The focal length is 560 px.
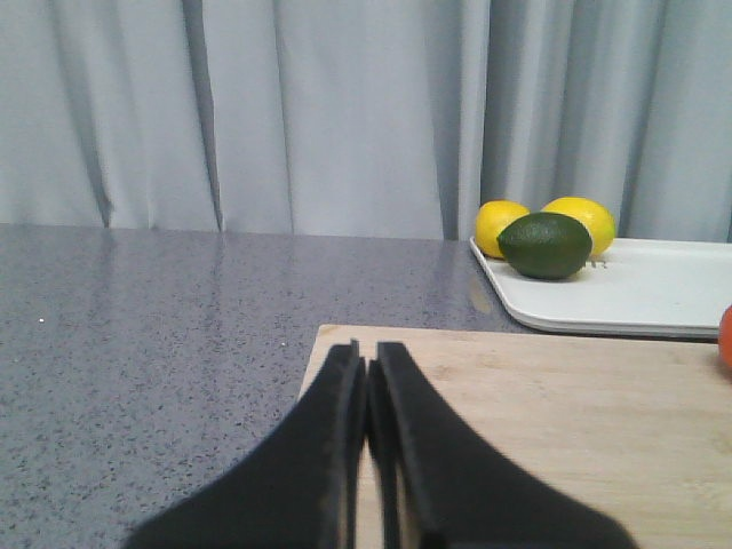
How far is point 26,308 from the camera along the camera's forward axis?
1.473 ft

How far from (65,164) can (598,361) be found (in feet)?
2.036

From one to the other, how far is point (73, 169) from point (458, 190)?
1.526 ft

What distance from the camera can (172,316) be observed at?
0.442 meters

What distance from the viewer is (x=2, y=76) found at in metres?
0.642

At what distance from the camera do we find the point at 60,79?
2.112 feet

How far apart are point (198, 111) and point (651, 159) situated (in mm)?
562

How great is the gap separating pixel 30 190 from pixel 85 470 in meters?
0.531

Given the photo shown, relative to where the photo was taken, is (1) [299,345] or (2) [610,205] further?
(2) [610,205]

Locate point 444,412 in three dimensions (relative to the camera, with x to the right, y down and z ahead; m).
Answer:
(0.012, 0.026, 0.089)

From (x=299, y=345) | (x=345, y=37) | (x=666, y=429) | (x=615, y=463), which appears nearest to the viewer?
(x=615, y=463)

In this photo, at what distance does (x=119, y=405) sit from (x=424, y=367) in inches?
6.90

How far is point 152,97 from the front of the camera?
648 millimetres

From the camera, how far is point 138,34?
2.065 ft

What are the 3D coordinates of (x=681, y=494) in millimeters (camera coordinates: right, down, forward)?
(132, 103, 238)

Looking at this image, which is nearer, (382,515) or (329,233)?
(382,515)

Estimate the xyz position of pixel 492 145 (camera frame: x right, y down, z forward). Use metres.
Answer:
(0.157, -0.129, 0.701)

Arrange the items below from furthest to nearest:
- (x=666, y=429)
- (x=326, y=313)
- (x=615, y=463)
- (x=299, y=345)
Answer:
(x=326, y=313) → (x=299, y=345) → (x=666, y=429) → (x=615, y=463)

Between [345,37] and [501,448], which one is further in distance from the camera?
[345,37]

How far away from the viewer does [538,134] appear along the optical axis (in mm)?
697

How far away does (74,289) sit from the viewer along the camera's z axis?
0.492 meters

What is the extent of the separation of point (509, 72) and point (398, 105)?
0.143m

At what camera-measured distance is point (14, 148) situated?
66.7cm
